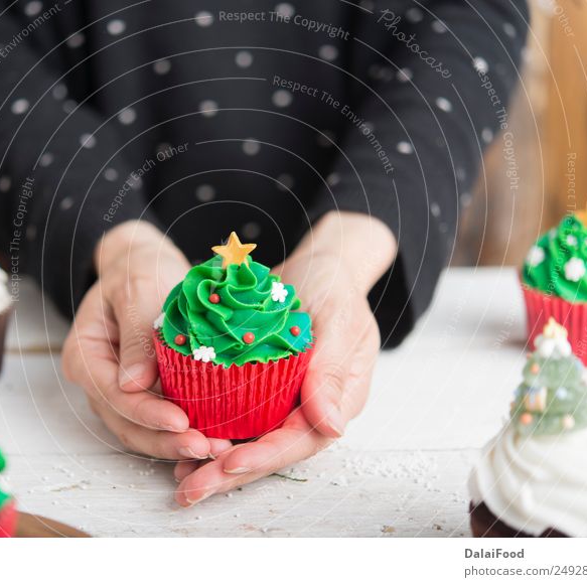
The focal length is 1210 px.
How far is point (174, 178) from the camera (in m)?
0.693
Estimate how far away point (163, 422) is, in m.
0.525
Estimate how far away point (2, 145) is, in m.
0.656
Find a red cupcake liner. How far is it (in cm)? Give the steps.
Location: (232, 393)
Endpoints: (163, 385), (298, 399)
Span in the image = √((298 − 163)² + (399 − 385)²) = 136 px
True span ≈ 6.1 cm
Depth = focal length × true span / span in the image = 1210 × 6.1 / 136 = 54.3 cm
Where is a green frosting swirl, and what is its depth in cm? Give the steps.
Location: (236, 314)
Endpoints: (165, 302), (308, 326)
Span in the image = √((308 − 165)² + (326 − 302)²) = 145 px
True span ≈ 6.3 cm
Depth = focal length × true span / span in the image = 1210 × 6.3 / 145 = 52.6 cm
